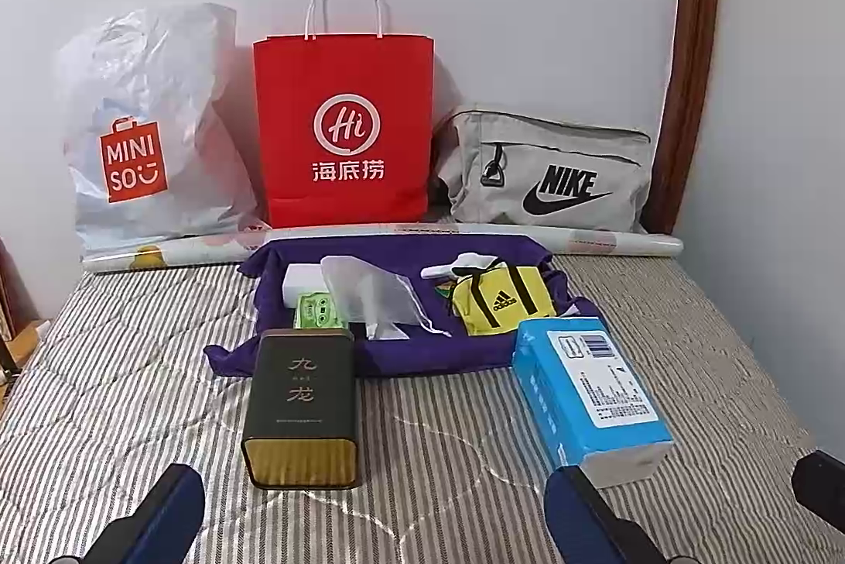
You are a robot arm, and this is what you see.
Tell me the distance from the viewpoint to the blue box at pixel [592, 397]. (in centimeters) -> roughly 34.5 centimeters
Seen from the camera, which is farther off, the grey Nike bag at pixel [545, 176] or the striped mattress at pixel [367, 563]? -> the grey Nike bag
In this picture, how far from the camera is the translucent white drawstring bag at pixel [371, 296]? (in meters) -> roughly 0.486 meters
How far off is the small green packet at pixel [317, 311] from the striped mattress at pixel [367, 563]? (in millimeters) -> roughly 246 millimeters
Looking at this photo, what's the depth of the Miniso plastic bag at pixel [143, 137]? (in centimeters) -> roughly 48.6 centimeters
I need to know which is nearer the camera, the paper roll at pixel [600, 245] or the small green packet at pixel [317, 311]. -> the small green packet
